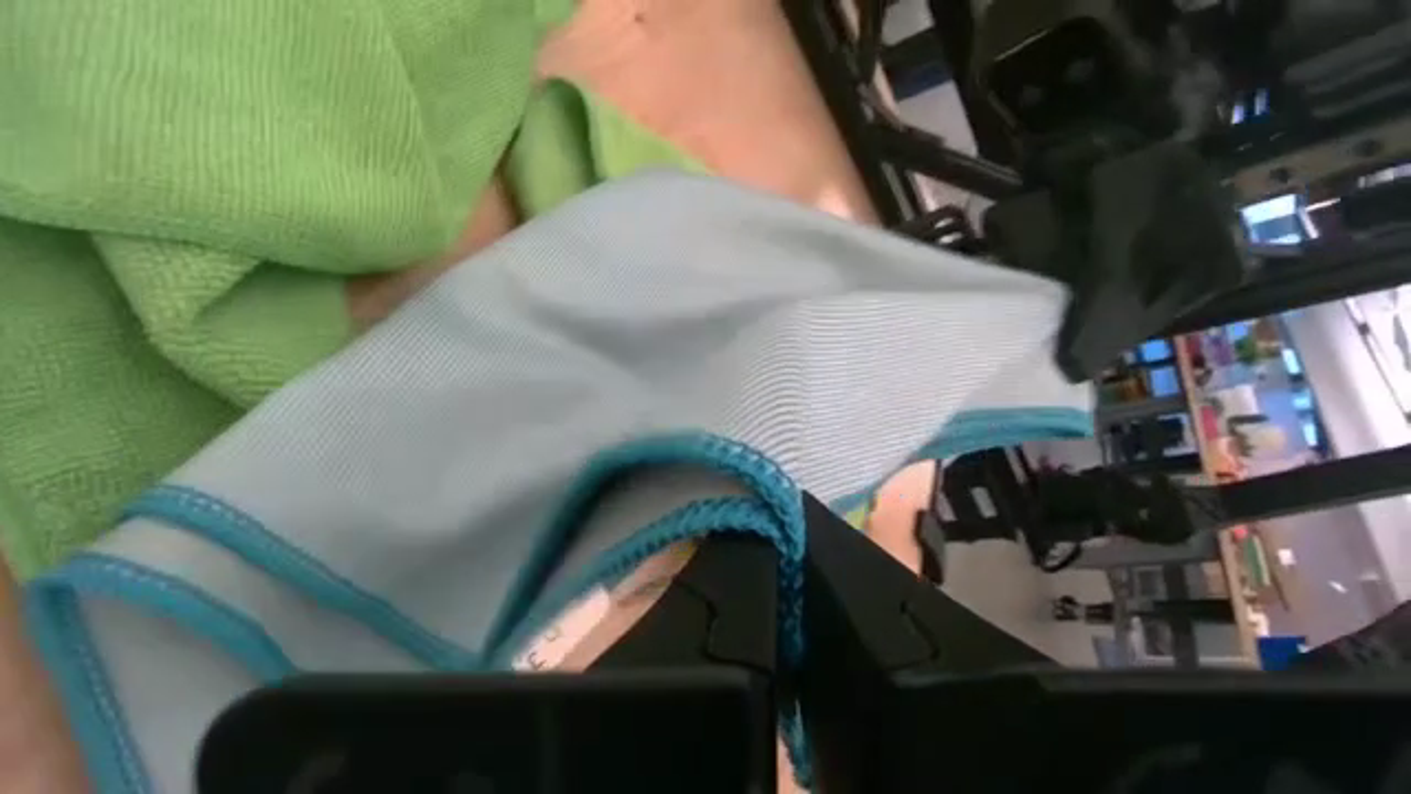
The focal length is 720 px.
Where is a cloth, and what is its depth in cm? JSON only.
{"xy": [325, 519], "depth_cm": 14.2}
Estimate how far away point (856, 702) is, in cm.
6.7
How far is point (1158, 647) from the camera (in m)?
3.554
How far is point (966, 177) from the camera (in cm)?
53.1
